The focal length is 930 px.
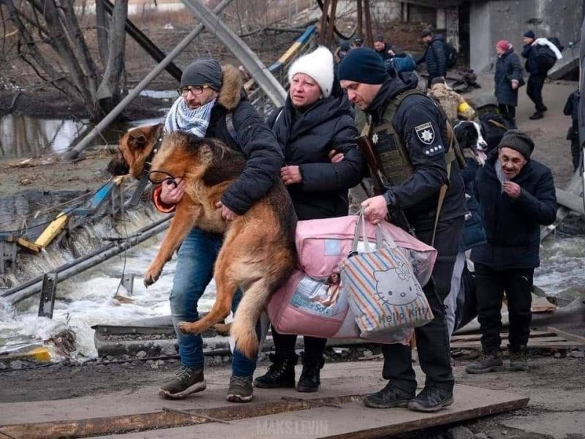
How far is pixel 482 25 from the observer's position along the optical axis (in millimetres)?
22969

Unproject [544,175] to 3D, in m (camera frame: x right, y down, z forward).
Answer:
(1.73, -0.30, 6.39)

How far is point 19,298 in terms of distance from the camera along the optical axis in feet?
28.6

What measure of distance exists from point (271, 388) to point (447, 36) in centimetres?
2153

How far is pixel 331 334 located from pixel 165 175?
3.69 ft

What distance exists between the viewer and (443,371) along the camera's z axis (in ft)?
14.9

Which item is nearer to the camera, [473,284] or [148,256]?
[473,284]

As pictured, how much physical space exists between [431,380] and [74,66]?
18076 millimetres

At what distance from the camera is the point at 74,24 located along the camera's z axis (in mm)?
20750

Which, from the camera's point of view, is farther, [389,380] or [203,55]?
[203,55]

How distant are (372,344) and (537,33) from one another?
54.5ft

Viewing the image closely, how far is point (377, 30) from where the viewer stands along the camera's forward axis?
2675cm

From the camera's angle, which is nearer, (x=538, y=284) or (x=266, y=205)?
(x=266, y=205)

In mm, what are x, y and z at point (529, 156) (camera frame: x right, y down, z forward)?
(1623, -428, 6375)

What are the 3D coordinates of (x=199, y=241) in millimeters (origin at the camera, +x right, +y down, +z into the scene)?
(-462, 108, 4652)

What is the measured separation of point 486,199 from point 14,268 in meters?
5.34

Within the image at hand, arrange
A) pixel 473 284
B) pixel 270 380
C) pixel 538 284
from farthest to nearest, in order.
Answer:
pixel 538 284, pixel 473 284, pixel 270 380

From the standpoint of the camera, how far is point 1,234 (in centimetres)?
1015

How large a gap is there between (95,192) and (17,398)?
6.13m

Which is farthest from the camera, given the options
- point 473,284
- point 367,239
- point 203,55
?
point 203,55

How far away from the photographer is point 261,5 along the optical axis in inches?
1083

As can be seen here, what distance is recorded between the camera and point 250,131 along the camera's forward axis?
4570mm

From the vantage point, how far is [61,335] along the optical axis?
24.4ft
